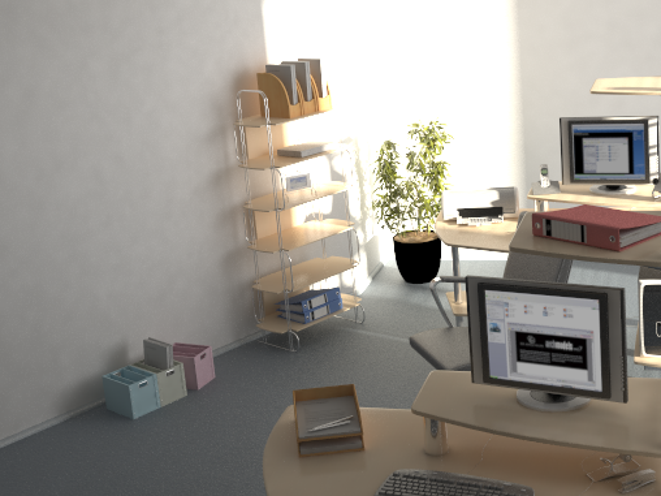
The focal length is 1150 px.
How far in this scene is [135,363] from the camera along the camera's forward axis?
6.42 m

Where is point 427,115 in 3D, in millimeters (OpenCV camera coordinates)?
(684, -938, 8137)

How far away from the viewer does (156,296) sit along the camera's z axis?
659 cm

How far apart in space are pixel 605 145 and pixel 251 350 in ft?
7.88

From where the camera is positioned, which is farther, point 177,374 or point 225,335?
point 225,335

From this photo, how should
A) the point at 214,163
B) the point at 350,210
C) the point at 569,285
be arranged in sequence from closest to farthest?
the point at 569,285, the point at 214,163, the point at 350,210

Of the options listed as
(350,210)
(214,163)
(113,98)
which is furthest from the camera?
(350,210)

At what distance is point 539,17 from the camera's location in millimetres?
7712

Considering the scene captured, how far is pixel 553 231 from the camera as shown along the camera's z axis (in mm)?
3523

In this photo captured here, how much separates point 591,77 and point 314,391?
430 cm

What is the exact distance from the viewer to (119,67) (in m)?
6.19

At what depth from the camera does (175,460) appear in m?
5.65

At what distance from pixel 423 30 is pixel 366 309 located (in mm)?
1998

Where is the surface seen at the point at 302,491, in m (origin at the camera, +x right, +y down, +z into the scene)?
(-0.09, 0.77, 3.70)

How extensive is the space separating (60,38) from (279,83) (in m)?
1.32

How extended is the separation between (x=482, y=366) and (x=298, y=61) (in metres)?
3.33

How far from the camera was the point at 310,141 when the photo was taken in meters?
7.08

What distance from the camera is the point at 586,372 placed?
3.67m

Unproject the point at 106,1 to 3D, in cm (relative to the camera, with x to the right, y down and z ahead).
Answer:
(-119, -131, 608)

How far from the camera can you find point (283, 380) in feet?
21.3

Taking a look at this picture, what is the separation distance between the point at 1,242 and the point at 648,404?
345cm

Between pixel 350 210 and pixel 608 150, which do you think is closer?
pixel 608 150

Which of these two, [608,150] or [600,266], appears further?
[600,266]
